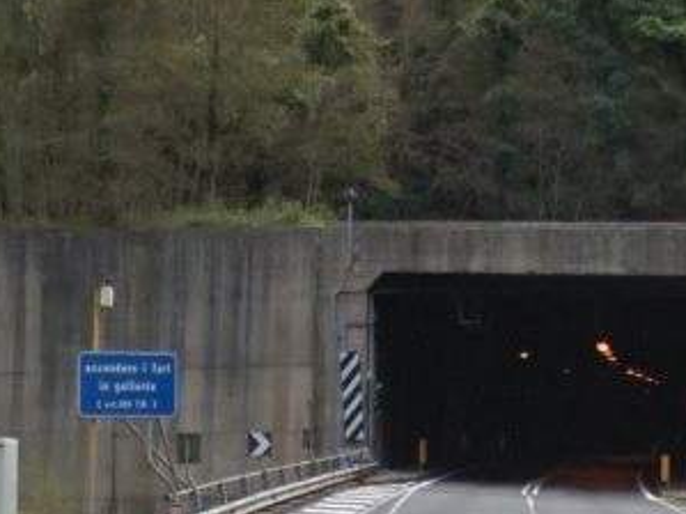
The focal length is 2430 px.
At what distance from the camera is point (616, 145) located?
247 ft

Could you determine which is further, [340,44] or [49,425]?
[340,44]

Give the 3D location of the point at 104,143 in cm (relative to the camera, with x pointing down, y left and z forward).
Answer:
(-289, 605, 6231)

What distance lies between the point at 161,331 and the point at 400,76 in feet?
83.3

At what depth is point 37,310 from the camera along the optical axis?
2183 inches

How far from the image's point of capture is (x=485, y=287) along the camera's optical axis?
61.9 meters

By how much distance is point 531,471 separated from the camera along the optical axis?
69.0m

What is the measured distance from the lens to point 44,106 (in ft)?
207

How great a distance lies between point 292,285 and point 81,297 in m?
4.77

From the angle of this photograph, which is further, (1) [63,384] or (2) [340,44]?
(2) [340,44]

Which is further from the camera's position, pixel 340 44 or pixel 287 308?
pixel 340 44

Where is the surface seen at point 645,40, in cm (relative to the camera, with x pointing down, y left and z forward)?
(-667, -930, 7425)

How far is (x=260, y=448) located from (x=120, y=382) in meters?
13.7

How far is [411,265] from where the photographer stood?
54265 millimetres

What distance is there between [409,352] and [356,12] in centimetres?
1266

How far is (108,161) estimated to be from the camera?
61422 millimetres

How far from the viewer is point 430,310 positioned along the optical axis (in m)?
70.3

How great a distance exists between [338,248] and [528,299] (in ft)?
44.4

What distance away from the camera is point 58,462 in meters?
54.3

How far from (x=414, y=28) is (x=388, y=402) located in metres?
19.0

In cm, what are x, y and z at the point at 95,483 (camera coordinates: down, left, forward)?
(497, 543, 5380)
